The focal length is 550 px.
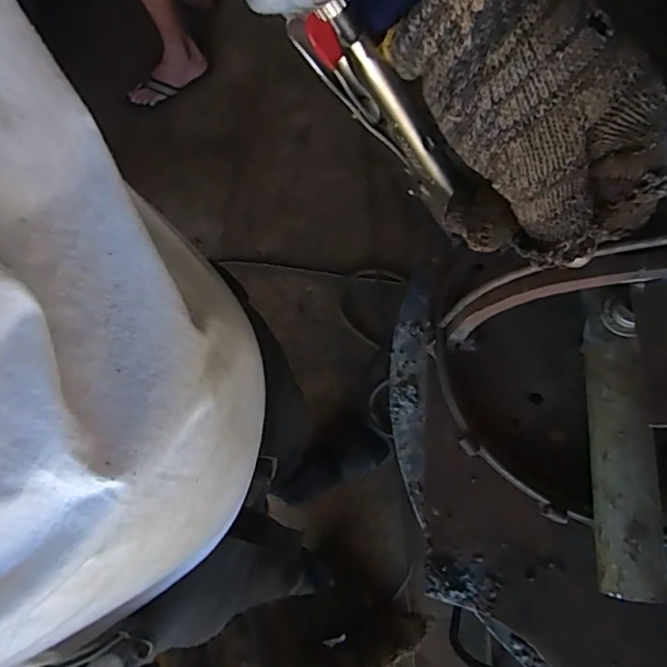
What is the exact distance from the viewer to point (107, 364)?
0.23 m

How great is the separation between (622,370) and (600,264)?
0.07 metres

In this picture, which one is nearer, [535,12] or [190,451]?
[535,12]

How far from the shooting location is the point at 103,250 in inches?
9.28

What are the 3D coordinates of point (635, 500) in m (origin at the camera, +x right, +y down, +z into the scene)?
(0.156, 0.086, 0.276)

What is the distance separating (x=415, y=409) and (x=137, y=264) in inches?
8.26

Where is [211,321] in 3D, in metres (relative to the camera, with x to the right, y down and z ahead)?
(-0.062, -0.006, 0.280)

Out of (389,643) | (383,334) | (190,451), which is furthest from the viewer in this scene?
(383,334)

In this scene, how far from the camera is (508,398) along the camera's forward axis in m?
0.35

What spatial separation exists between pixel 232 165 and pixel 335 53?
4.434 feet

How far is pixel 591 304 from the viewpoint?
1.048ft

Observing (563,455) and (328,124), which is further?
(328,124)

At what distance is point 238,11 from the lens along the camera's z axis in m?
1.59

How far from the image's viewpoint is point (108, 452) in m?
0.22

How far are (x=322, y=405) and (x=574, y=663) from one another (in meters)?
0.94

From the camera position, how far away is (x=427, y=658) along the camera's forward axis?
1.06 m

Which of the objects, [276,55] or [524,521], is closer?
[524,521]

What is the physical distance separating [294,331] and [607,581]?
1.08 meters

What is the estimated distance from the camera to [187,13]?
65.33 inches

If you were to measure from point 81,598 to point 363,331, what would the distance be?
3.448 ft

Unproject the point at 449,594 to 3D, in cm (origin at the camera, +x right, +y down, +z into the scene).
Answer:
(6.8, 15.3, 31.7)

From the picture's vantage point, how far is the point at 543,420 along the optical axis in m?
0.34

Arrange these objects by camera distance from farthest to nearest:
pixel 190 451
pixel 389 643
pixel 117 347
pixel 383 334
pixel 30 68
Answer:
pixel 383 334, pixel 389 643, pixel 190 451, pixel 117 347, pixel 30 68
